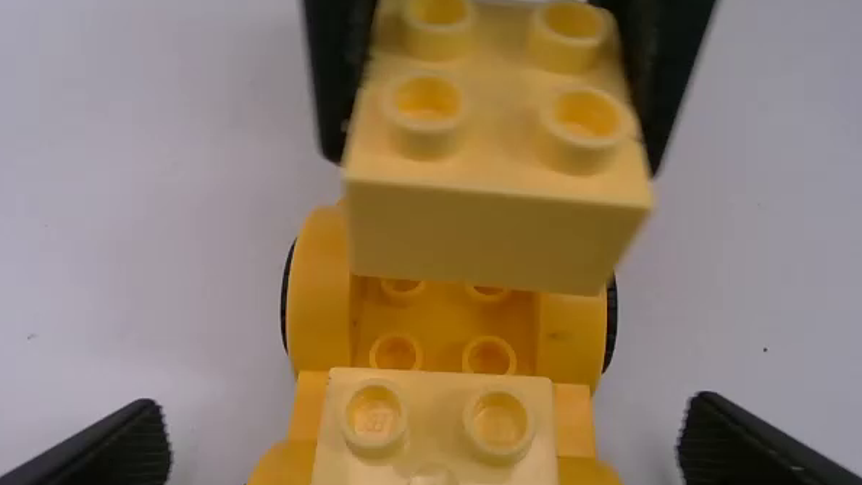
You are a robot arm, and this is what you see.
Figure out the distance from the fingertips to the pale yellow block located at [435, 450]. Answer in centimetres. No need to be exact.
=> 2 centimetres, roughly.
